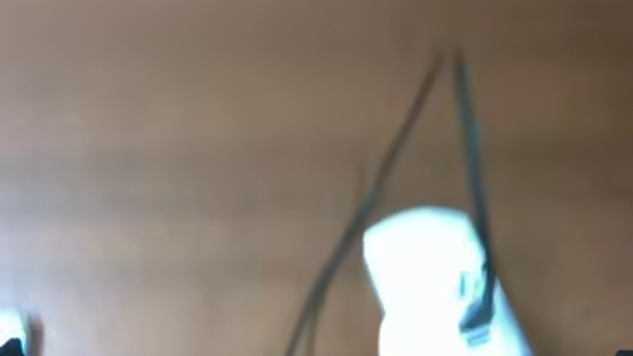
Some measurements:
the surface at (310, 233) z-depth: 15.2 in
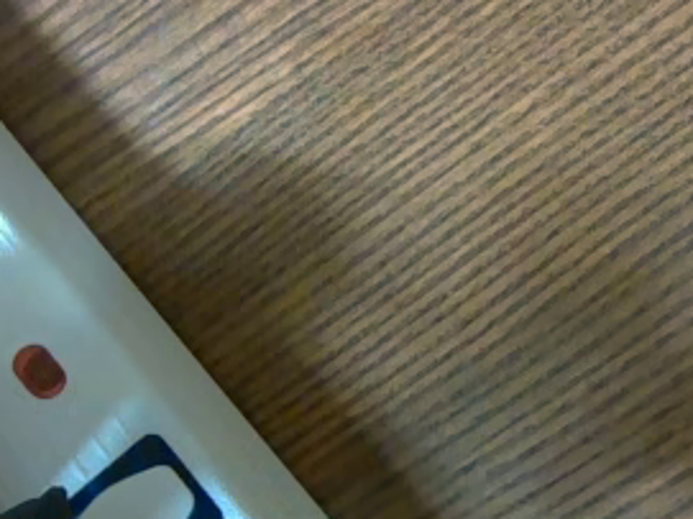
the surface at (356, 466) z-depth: 4.8 in
